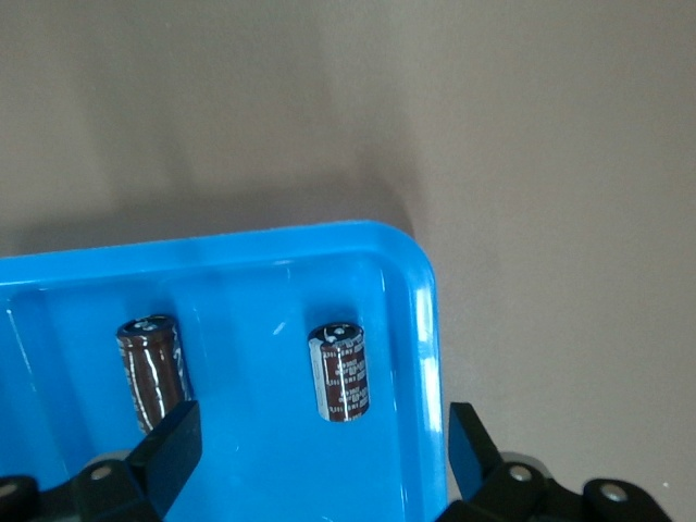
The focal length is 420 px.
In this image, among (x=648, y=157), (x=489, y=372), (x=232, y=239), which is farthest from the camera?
(x=489, y=372)

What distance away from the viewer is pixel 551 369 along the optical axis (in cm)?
25.1

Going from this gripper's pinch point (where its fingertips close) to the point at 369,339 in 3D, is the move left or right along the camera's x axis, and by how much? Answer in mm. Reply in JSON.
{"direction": "right", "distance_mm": 21}

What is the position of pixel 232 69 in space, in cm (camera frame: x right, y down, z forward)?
(-5.9, -9.7, 20.7)

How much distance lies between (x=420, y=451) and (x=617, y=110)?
205 millimetres

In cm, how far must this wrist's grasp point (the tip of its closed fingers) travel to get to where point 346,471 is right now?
12.6

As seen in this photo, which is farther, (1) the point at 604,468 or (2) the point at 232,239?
(1) the point at 604,468

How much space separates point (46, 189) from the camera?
223mm

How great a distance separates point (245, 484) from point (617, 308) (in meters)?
0.253

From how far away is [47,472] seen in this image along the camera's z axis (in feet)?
0.865

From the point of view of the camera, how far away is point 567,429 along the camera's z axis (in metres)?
0.262

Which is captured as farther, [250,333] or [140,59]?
[250,333]

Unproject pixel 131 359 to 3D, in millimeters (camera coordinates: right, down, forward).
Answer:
(-115, 49, 218)

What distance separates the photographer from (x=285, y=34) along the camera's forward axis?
202 mm

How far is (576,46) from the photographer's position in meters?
0.203

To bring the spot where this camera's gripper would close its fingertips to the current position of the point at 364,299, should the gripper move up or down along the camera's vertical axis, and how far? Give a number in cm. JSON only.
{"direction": "up", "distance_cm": 4.3}

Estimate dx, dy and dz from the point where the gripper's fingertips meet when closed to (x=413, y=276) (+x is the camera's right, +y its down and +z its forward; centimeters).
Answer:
(4.0, -5.7, 3.6)

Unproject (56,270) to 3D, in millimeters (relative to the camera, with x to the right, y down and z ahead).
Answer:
(-142, 2, 201)

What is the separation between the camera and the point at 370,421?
259 millimetres

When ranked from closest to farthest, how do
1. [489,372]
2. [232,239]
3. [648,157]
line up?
1. [232,239]
2. [648,157]
3. [489,372]

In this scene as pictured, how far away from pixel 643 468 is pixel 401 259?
0.734 feet

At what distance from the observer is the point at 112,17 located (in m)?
0.201

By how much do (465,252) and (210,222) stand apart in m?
0.140

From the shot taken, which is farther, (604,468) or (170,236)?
(604,468)

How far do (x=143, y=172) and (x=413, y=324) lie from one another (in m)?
0.161

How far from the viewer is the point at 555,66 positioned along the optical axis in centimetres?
20.6

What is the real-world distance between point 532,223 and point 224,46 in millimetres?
182
